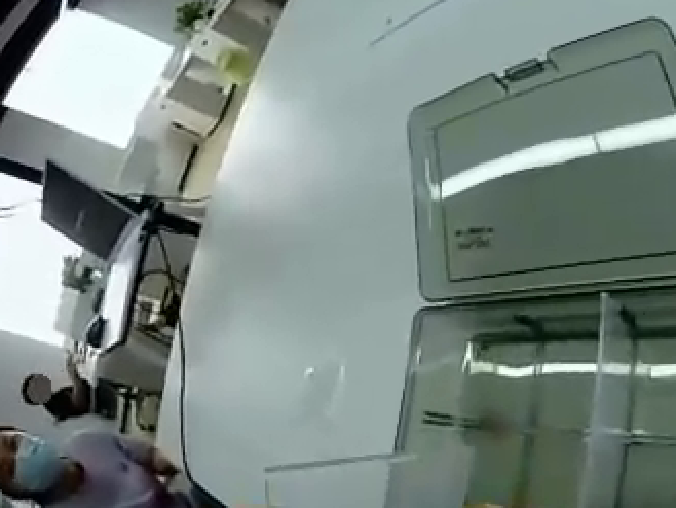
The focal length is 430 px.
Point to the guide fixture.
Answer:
(448,439)

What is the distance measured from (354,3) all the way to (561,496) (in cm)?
72.5

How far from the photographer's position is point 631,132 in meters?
0.157

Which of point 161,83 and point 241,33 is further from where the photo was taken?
point 161,83

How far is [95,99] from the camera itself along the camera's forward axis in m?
3.753

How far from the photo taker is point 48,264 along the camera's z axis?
3.137 m

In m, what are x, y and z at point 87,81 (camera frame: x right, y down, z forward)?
(-2.550, -1.880, 3.681)

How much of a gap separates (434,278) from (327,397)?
162 millimetres

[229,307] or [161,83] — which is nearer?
[229,307]

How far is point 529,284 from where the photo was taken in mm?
194

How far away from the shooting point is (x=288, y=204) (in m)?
0.536

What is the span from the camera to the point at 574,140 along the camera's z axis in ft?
0.595

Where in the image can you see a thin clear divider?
[346, 486]

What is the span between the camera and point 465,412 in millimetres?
233

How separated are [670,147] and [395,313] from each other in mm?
222

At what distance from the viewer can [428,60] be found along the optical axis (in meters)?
0.405

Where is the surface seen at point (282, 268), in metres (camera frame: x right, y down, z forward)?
(-0.062, 0.016, 0.486)

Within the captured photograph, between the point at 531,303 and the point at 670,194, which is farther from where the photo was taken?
the point at 531,303

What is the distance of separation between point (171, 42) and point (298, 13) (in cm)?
408.5
